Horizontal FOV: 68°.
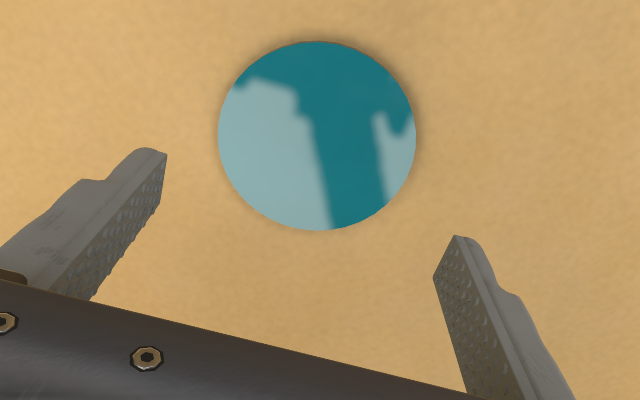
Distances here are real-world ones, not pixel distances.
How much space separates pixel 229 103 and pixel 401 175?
94 mm

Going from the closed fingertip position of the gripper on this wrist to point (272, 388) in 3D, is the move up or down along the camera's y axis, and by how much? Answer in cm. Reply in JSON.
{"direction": "down", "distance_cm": 2.1}

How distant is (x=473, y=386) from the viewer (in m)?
0.125

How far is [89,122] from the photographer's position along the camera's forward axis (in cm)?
24.1

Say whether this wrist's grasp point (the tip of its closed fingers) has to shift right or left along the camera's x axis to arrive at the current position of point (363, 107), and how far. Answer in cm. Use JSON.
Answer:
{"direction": "right", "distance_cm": 2.5}

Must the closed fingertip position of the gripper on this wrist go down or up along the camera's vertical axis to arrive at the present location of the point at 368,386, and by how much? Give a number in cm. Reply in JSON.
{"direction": "down", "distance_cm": 2.3}

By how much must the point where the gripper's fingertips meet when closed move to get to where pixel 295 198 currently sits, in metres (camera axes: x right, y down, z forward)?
(-0.009, -0.007, 0.087)

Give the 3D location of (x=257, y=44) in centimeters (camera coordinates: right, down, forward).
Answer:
(-2.9, -7.3, 22.1)

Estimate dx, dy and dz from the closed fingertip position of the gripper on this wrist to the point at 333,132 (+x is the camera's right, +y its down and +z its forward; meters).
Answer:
(0.011, -0.040, 0.070)

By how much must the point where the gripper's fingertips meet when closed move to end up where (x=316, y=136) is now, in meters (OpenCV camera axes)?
(0.003, -0.038, 0.071)

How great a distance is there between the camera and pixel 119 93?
0.234m

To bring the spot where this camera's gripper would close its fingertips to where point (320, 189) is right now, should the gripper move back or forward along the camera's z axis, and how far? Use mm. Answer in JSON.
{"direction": "forward", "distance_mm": 84}

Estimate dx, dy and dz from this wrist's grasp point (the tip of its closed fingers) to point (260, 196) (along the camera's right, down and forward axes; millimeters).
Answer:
(-28, -8, 87)

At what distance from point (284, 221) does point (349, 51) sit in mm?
96

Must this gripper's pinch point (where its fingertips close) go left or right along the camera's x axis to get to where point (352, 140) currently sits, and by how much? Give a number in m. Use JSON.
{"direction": "right", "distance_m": 0.021}

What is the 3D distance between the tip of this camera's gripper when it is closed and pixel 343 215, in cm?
9.3

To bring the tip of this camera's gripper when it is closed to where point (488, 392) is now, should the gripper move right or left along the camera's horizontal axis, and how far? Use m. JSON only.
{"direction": "right", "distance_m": 0.046}

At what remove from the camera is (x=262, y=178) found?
0.247 m

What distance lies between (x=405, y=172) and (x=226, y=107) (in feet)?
0.315

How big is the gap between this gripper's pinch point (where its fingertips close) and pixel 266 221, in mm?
103
